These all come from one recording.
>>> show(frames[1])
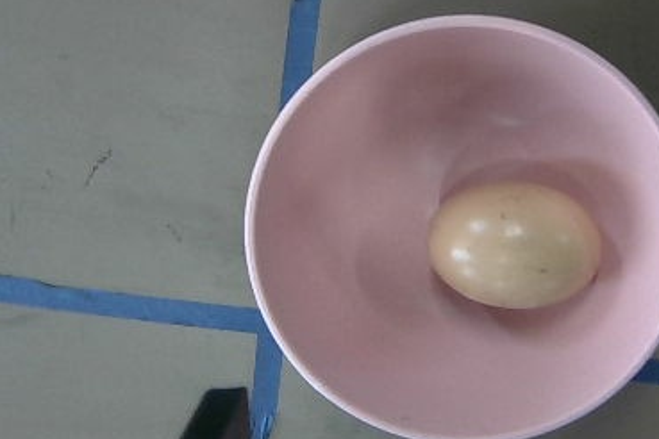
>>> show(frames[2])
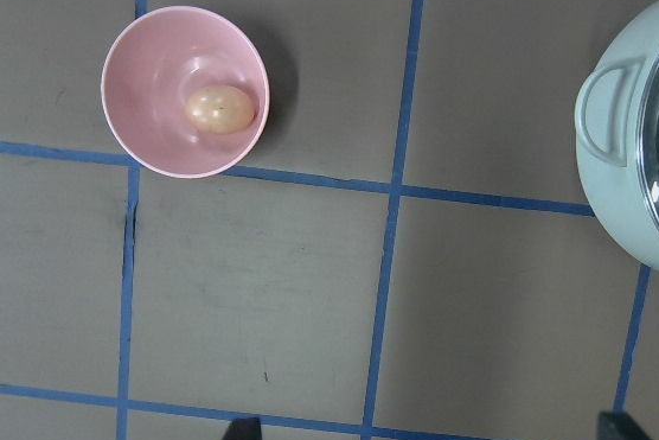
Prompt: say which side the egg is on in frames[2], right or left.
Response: left

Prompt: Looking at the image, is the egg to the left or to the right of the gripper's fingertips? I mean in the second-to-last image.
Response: right

